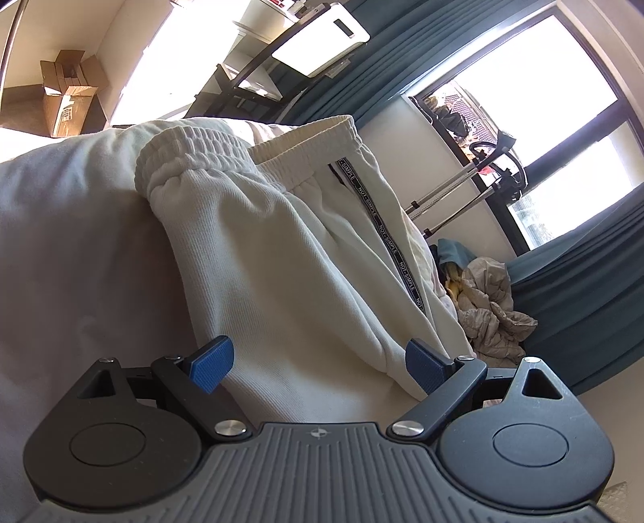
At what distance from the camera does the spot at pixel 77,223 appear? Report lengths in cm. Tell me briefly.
The depth is 13.3 cm.

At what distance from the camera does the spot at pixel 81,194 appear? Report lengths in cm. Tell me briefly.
The depth is 13.8 cm.

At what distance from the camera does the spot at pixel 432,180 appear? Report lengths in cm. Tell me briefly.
The depth is 158.9 cm.

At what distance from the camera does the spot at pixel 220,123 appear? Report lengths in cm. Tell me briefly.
The depth is 31.5 cm.

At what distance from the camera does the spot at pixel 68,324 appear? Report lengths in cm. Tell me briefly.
The depth is 11.9 cm.

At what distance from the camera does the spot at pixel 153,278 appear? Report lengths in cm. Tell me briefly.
The depth is 17.0 cm.

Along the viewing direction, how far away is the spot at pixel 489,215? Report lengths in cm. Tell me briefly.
155.2 cm, roughly.

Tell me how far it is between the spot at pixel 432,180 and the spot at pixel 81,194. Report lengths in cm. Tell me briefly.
Roughly 171.6 cm.

